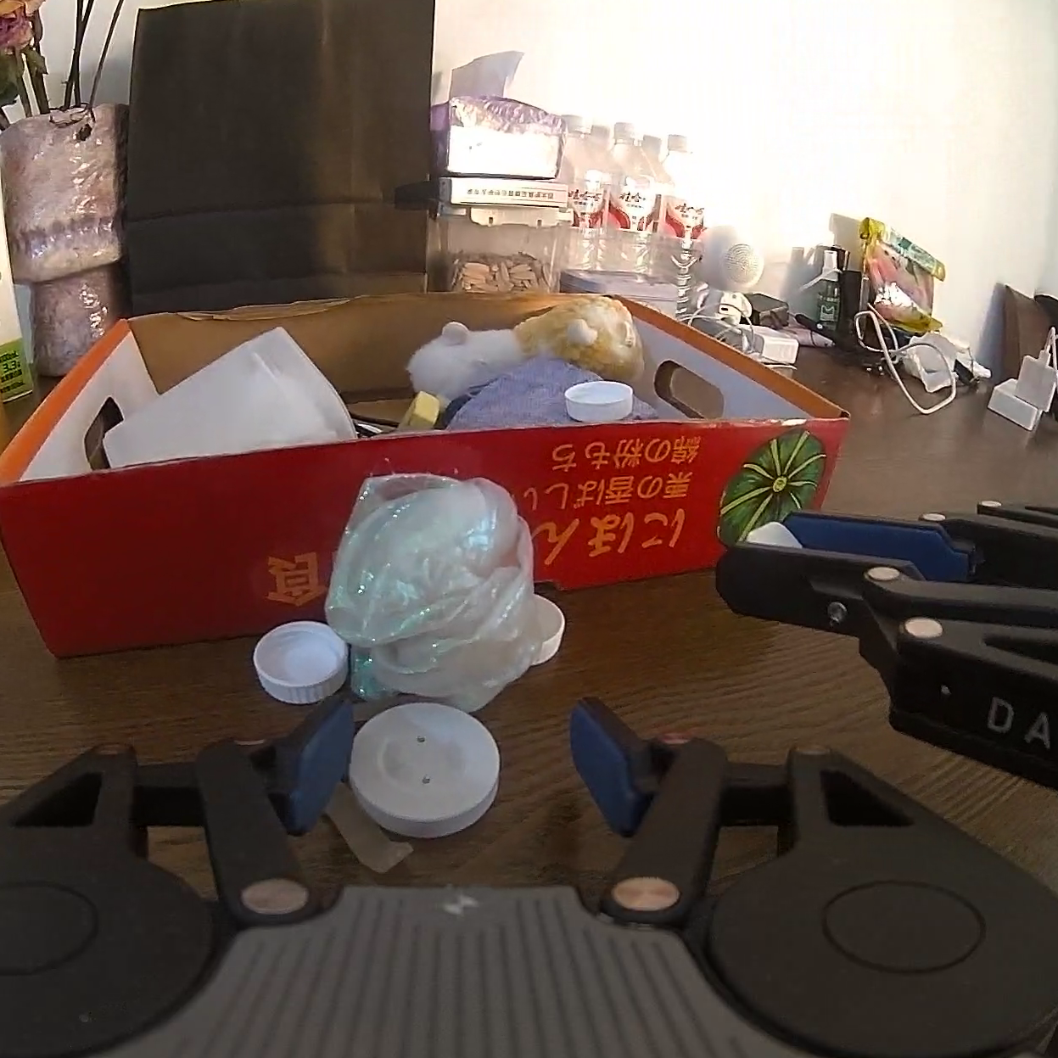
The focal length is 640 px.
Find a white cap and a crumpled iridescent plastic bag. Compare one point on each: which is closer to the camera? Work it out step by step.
White cap: at (599, 404), depth ≈ 26.0 cm
Crumpled iridescent plastic bag: at (433, 593), depth ≈ 15.8 cm
Comparison: 15.8 < 26.0
Closer to the camera: crumpled iridescent plastic bag
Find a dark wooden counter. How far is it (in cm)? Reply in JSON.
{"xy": [43, 712], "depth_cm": 17.3}
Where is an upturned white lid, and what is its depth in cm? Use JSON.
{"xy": [299, 661], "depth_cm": 18.9}
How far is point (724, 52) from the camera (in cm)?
51.5
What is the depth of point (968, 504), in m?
0.341
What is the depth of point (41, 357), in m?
0.461
